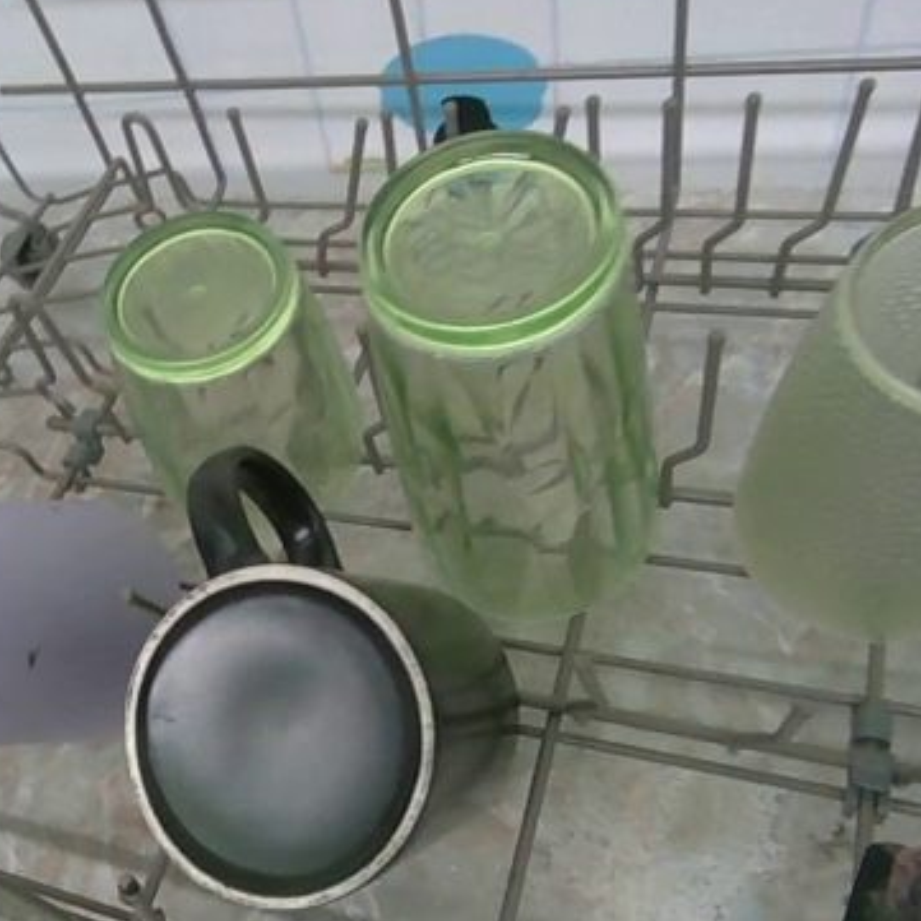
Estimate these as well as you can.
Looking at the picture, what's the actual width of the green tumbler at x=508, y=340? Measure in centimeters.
6.8 centimeters.
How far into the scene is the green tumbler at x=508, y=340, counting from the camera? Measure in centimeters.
21.8 centimeters.
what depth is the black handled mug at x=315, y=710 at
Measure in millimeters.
231 millimeters.
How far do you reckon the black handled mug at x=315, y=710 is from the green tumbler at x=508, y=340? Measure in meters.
0.094 meters.
